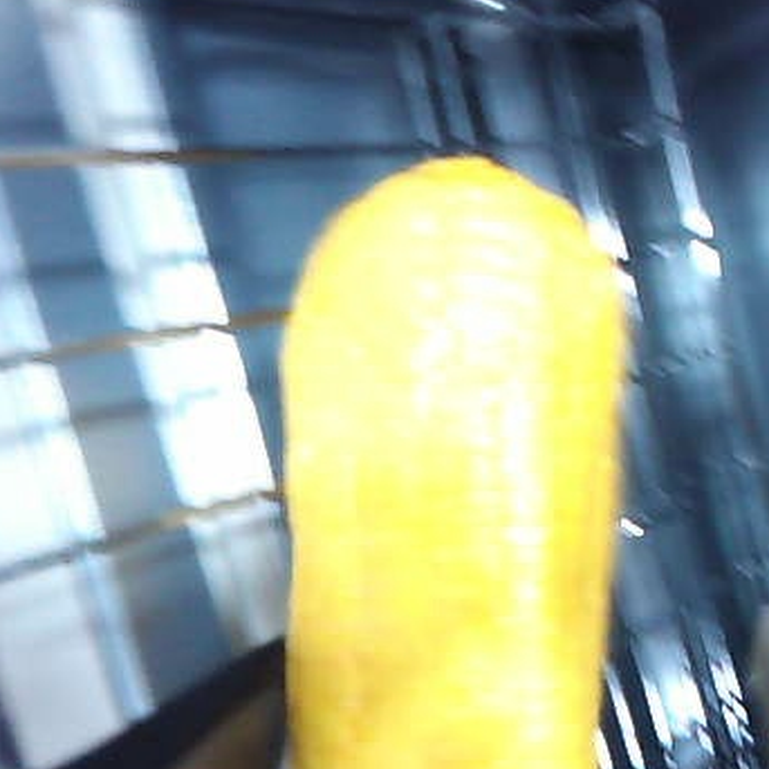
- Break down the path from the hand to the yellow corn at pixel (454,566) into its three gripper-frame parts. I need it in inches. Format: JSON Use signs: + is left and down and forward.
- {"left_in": 0.4, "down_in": -0.9, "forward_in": -0.2}
